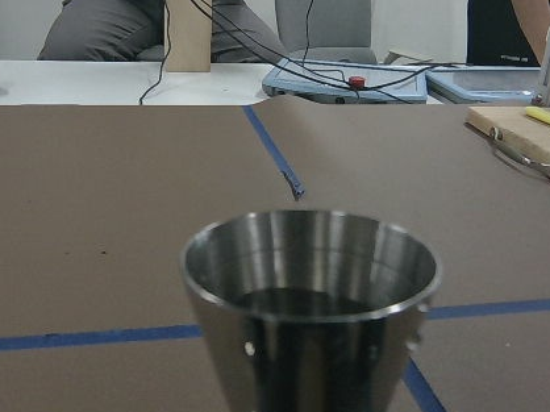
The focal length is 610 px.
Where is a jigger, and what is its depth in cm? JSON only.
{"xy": [309, 300], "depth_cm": 14.2}
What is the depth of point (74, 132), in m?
0.58
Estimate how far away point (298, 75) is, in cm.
116.2
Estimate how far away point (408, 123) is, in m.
0.66
